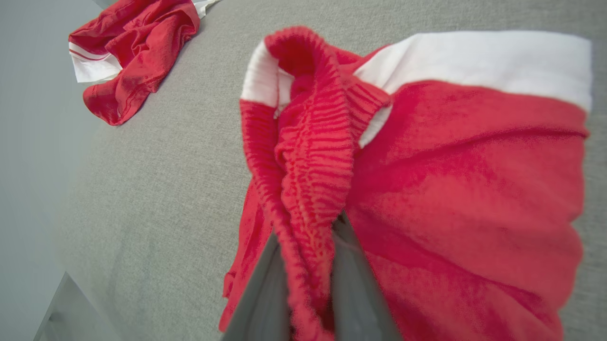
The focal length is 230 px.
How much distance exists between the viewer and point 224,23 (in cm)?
32.1

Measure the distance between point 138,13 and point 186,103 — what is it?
0.207 metres

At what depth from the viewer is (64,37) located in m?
0.683

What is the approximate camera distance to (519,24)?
14.2cm

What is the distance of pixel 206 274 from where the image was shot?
6.88 inches

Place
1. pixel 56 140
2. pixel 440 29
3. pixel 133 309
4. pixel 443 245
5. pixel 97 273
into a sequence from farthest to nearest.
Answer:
1. pixel 56 140
2. pixel 97 273
3. pixel 133 309
4. pixel 440 29
5. pixel 443 245

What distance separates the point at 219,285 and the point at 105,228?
0.195 meters

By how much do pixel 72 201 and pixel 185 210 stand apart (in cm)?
25.9

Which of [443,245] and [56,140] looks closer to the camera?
[443,245]

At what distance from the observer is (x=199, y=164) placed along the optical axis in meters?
0.218

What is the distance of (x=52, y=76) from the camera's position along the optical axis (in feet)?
2.245

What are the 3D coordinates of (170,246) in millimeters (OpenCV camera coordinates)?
(-116, 66, 202)

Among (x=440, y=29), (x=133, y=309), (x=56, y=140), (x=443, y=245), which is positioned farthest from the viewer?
(x=56, y=140)

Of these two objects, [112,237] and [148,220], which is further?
[112,237]

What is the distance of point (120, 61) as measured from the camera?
336mm

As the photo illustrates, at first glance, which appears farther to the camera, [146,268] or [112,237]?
[112,237]

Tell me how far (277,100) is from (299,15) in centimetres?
20.9

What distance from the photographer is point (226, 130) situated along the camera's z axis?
0.712 ft

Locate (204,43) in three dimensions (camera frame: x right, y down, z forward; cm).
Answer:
(-13.6, -17.4, 31.7)

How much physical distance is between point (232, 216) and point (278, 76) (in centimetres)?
12.3

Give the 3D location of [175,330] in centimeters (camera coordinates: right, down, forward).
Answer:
(-9.8, 12.3, 17.5)

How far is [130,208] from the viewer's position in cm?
24.9

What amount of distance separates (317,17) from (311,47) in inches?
7.49
